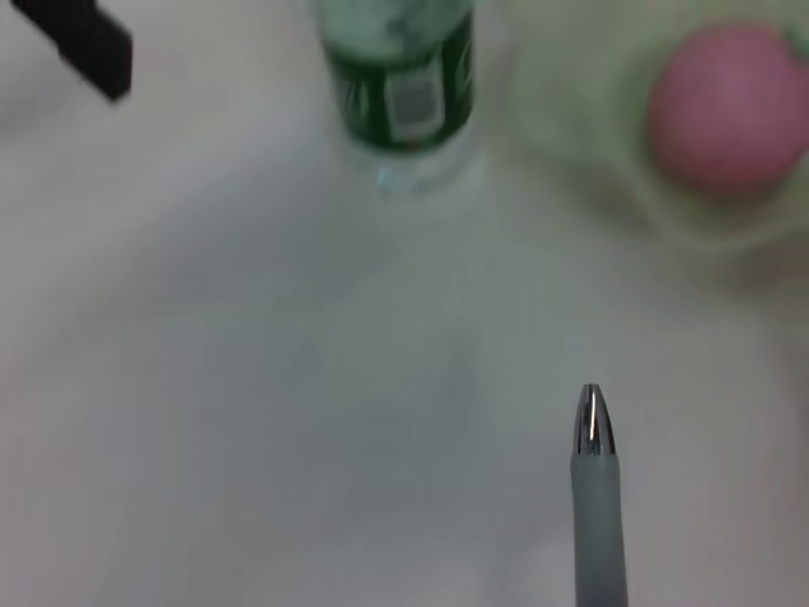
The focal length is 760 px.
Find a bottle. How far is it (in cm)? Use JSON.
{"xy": [397, 53], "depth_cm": 27.3}
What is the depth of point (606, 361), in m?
0.30
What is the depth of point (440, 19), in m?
0.27
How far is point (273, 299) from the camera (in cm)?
33.0
